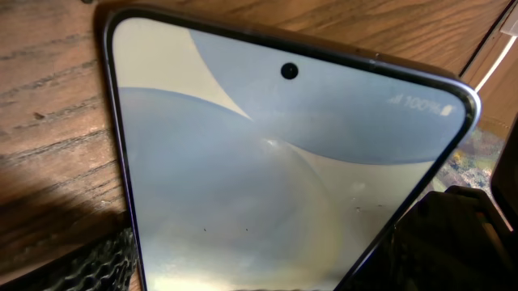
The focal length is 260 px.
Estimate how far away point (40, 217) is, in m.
0.070
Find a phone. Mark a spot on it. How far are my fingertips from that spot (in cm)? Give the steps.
Where the fingertips would meet: at (256, 239), depth ≈ 9.5 cm
Phone: at (290, 132), depth ≈ 6.5 cm
Forward = object depth − fingertip depth = 6.5 − 9.5 = -3.0 cm
Right of the fingertips ≈ 0.8 cm
Down from the fingertips ≈ -3.7 cm
Total distance = √(forward² + right² + down²) = √((-3.0)² + 0.8² + (-3.7)²) = 4.8 cm
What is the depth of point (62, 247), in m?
0.080
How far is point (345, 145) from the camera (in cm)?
6.5
